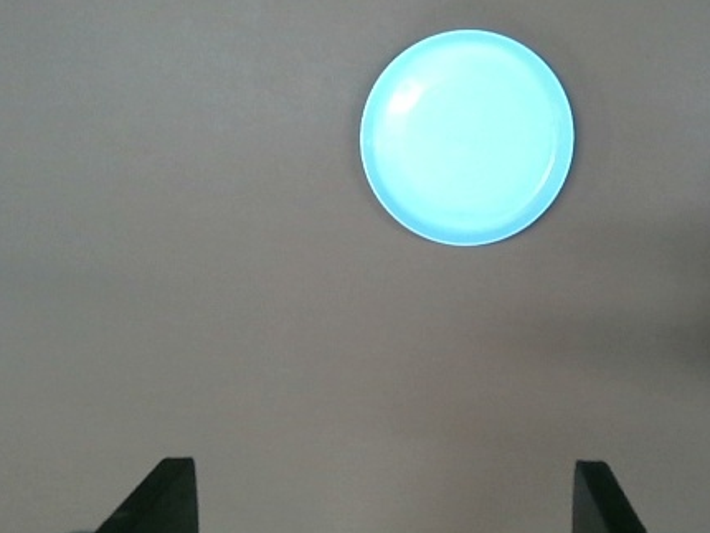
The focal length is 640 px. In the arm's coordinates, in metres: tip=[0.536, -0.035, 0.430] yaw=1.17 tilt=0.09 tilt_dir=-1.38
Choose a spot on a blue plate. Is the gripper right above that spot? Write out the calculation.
Blue plate: at (469, 122)
Spot straight below the gripper: (448, 257)
Offset right in the picture ≈ 0.022 m
Offset up in the picture ≈ 0.121 m
Picture right, in the arm's axes = (cos(yaw), sin(yaw)) = (cos(1.17), sin(1.17)) = (0.390, 0.921)
Picture up, in the arm's axes = (-sin(yaw), cos(yaw)) = (-0.921, 0.390)
Move = offset right × picture right + offset up × picture up = 0.022 × (0.390, 0.921) + 0.121 × (-0.921, 0.390) = (-0.103, 0.067) m
Target = tip + move = (0.536, -0.035) + (-0.103, 0.067) = (0.433, 0.032) m
Distance to move = √((-0.103)² + 0.067²) = 0.123 m
Lined up (within 0.02 m)? 0.123 ≥ 0.02, so no
